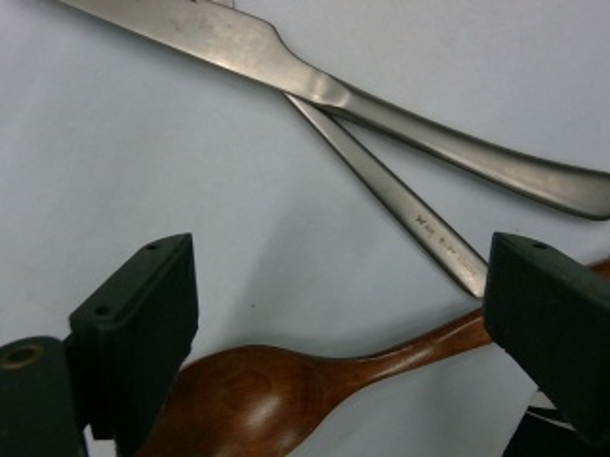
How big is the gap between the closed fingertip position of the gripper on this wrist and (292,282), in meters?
0.040

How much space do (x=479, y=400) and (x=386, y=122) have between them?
0.348 ft

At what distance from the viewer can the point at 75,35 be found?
0.482ft

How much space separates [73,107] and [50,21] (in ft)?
0.104

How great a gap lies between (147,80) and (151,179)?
0.035 metres

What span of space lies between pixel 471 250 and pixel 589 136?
0.202ft

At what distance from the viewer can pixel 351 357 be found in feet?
0.486

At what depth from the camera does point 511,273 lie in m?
0.076

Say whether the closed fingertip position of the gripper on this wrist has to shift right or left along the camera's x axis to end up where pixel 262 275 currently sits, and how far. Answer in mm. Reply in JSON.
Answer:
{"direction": "left", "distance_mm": 26}

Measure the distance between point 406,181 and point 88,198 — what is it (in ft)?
0.374

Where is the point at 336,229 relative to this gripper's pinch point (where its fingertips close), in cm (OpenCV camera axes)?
(0.1, -0.7, 3.5)

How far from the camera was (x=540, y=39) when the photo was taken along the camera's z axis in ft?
0.492

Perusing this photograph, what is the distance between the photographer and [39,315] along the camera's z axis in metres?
0.146

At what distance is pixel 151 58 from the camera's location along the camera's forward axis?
14.8 cm

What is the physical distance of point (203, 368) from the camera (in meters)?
0.137

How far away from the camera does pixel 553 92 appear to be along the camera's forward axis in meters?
0.150

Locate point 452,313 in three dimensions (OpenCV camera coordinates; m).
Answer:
(0.054, 0.031, 0.149)

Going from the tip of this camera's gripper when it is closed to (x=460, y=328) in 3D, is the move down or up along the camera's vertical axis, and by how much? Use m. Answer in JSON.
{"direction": "down", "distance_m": 0.027}

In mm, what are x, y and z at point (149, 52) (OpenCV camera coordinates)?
(-55, -63, 148)

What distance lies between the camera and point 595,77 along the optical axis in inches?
5.92

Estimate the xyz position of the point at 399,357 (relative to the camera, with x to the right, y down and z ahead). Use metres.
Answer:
(0.033, 0.044, 0.142)

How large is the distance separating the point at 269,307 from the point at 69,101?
0.335 feet
